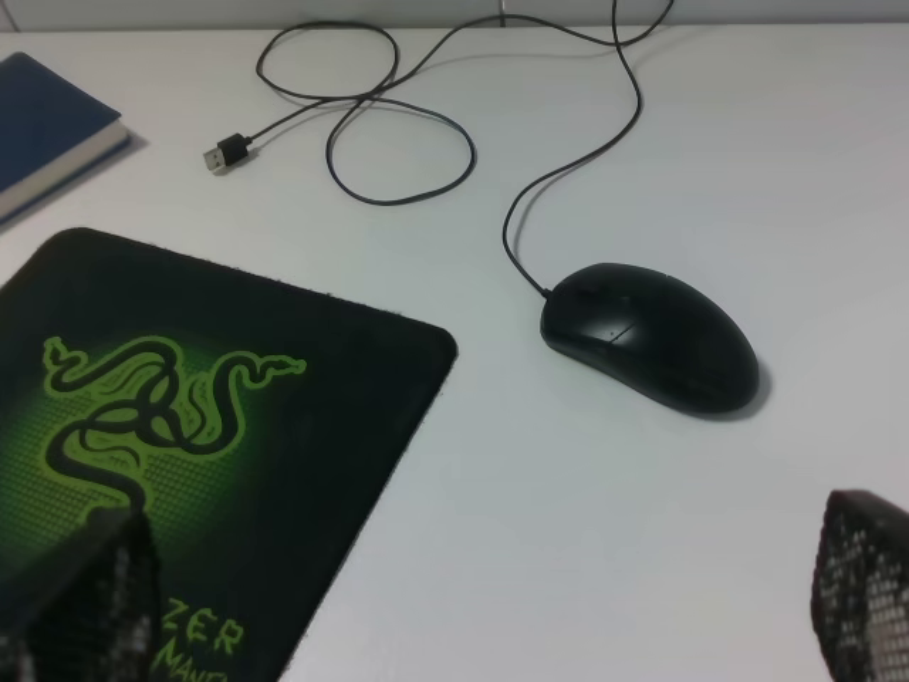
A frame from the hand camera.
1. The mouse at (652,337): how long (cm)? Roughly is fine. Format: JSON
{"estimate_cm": 11}
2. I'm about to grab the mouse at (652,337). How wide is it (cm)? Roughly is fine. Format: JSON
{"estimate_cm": 6}
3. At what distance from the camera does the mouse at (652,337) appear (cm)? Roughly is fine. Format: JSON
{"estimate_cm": 41}
